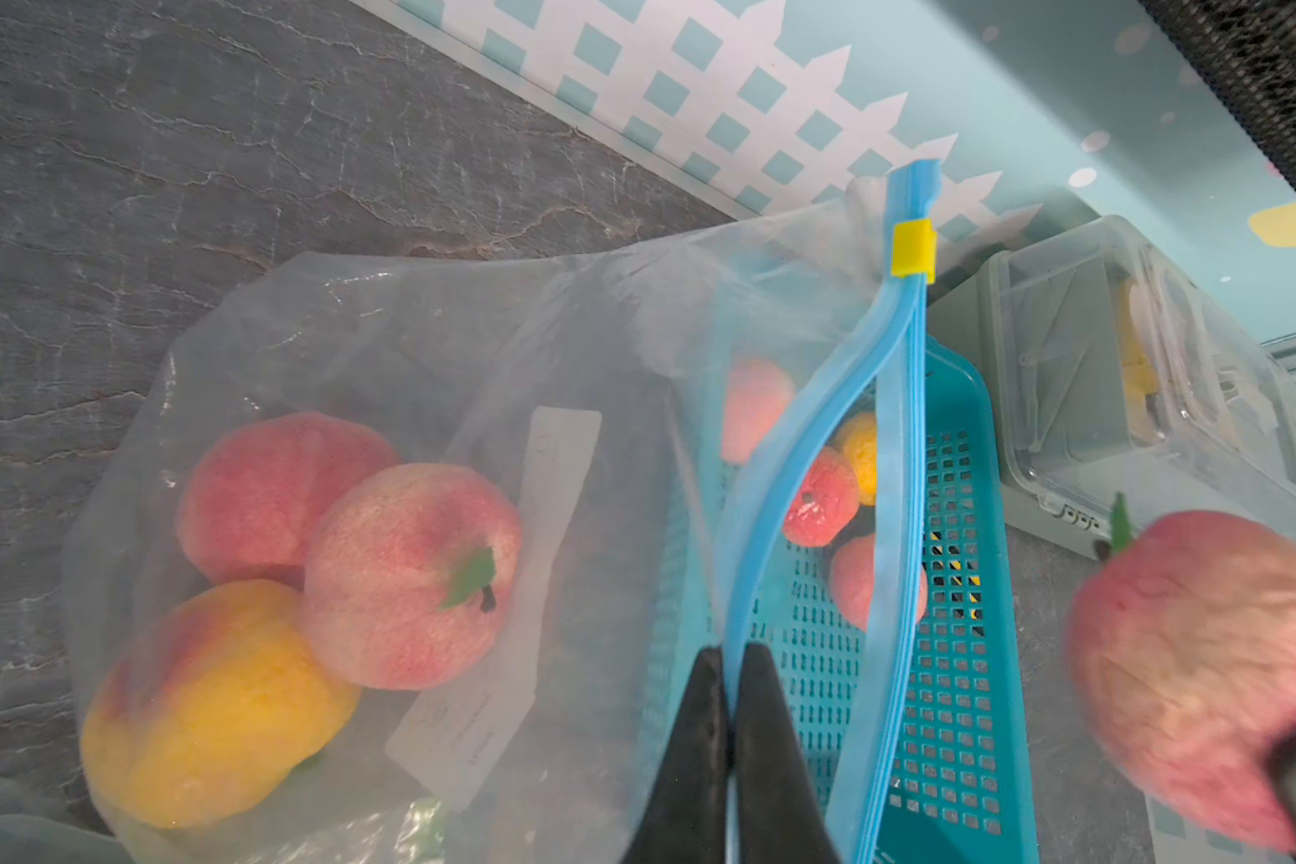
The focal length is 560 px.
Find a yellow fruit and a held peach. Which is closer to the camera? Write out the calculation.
Yellow fruit: at (207, 703), depth ≈ 21.4 cm
Held peach: at (1215, 659), depth ≈ 13.2 cm
Comparison: 13.2 < 21.4
Answer: held peach
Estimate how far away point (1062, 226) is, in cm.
55.1
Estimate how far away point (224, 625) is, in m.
0.229
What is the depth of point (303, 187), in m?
0.328
